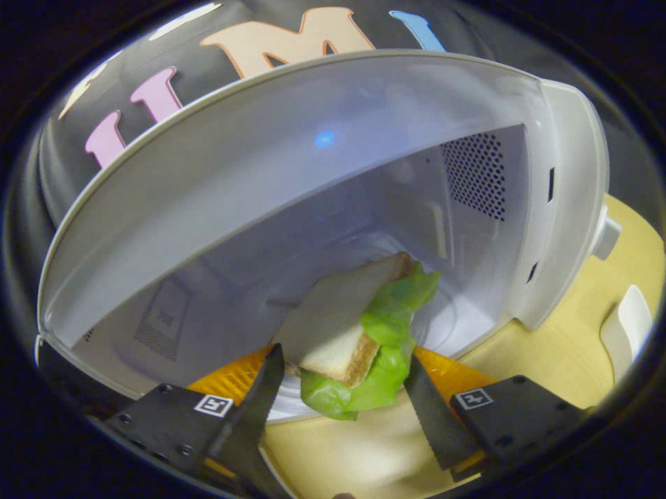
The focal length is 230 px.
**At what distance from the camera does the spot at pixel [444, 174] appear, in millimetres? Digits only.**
137

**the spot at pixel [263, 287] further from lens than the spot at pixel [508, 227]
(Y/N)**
Y

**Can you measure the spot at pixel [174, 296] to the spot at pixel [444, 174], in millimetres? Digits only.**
326

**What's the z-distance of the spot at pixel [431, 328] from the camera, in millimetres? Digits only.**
176

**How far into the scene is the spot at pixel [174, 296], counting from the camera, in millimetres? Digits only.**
228

